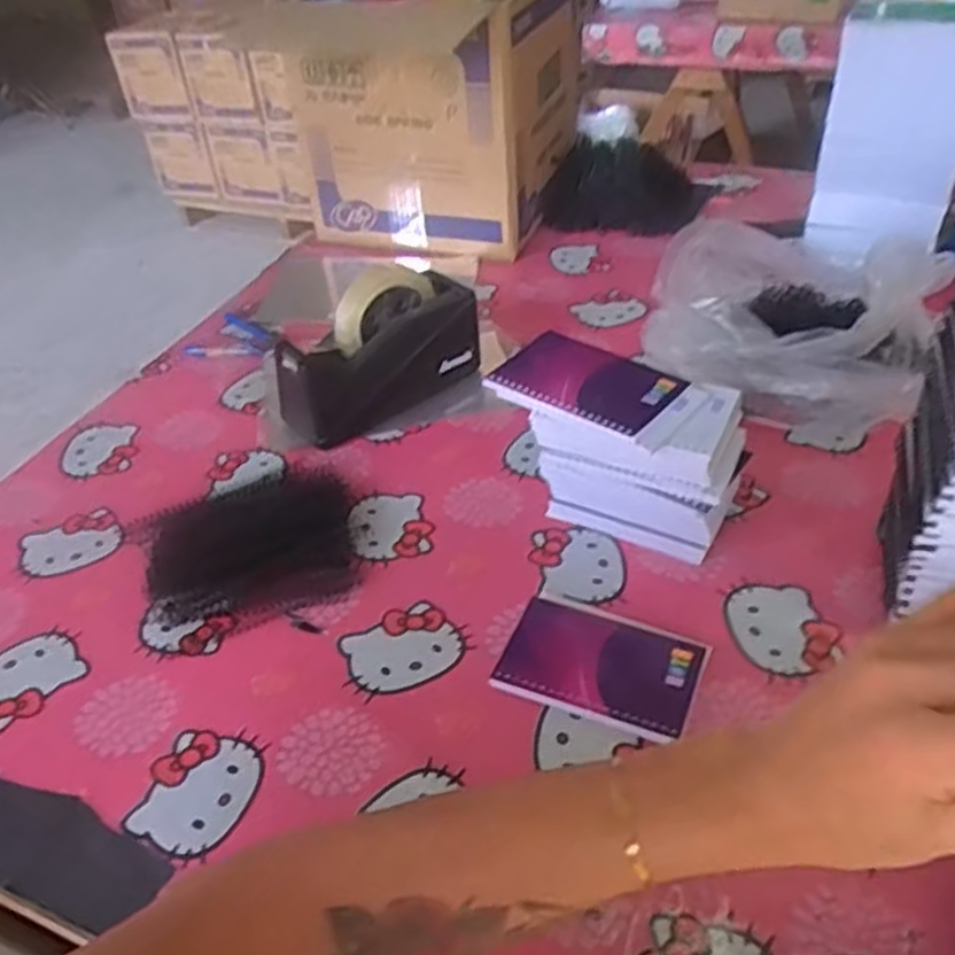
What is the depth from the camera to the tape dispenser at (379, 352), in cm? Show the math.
Opposite edges: (278, 407), (475, 294)
Real size across the view ≈ 21.4 cm
Size in pixels = √((475 − 278)² + (407 − 294)²) = 227 px
Focal length ≈ 830 px
Distance from the camera = focal length × real size / size in pixels = 830 × 21.4 / 227 = 78.2 cm
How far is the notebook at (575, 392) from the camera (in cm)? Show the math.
Opposite edges: (485, 377), (690, 386)
Real size across the view ≈ 14.7 cm
Size in pixels = √((690 − 485)² + (386 − 377)²) = 205 px
Distance from the camera = focal length × real size / size in pixels = 830 × 14.7 / 205 = 59.5 cm
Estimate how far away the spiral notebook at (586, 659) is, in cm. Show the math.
Opposite edges: (508, 638), (693, 701)
Real size across the view ≈ 13.3 cm
Size in pixels = √((693 − 508)² + (701 − 638)²) = 195 px
Distance from the camera = focal length × real size / size in pixels = 830 × 13.3 / 195 = 56.6 cm
